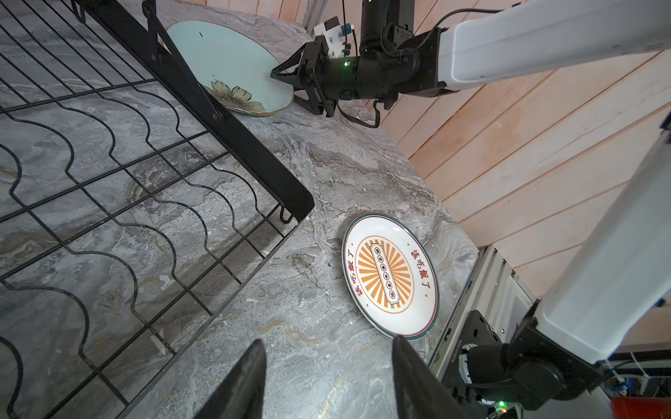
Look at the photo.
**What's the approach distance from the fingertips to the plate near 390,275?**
The plate near 390,275 is 0.221 m ahead.

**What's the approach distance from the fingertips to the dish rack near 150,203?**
The dish rack near 150,203 is 0.169 m ahead.

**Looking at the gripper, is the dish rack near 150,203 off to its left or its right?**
Looks like left.

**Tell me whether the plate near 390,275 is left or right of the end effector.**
Hmm, right.

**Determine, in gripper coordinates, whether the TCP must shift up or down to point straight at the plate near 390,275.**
Move down.

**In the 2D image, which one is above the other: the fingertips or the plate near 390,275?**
The plate near 390,275 appears above the fingertips in the 2D image.

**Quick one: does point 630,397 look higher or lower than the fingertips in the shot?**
In the shot, point 630,397 appears lower than the fingertips.

